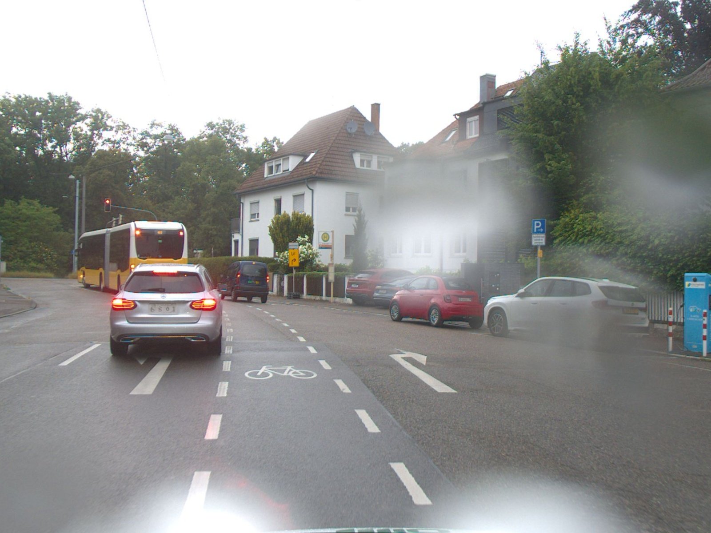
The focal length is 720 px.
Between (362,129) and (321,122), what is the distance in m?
4.60

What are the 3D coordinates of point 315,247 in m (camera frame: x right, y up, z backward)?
(-2.29, 1.03, -41.25)

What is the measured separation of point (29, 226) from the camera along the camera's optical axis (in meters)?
74.7

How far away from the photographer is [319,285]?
37.6 meters

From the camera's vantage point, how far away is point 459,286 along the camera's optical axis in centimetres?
2159

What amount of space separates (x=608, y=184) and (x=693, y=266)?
722 centimetres

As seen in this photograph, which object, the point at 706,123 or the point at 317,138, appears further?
the point at 317,138

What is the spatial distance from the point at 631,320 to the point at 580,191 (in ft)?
34.0

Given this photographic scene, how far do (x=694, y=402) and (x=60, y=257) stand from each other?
79447mm

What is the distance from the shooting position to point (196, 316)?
10.8m

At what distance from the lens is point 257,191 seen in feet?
187

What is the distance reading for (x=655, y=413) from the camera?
742 cm

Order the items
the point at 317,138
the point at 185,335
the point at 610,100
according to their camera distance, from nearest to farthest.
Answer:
the point at 185,335, the point at 610,100, the point at 317,138

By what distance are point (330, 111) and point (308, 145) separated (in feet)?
13.9

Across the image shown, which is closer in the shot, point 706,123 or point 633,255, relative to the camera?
point 633,255

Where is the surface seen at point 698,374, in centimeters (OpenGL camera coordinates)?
(530, -159, -1110)

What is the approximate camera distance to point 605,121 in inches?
943

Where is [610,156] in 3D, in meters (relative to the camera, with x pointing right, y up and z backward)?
(8.43, 3.48, -23.73)

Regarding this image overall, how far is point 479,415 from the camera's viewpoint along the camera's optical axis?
7005 mm

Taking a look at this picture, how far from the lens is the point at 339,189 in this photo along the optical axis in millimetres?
50469

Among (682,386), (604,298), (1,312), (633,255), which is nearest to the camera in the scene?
(682,386)

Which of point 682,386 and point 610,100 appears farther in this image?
point 610,100

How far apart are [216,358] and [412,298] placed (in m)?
12.7
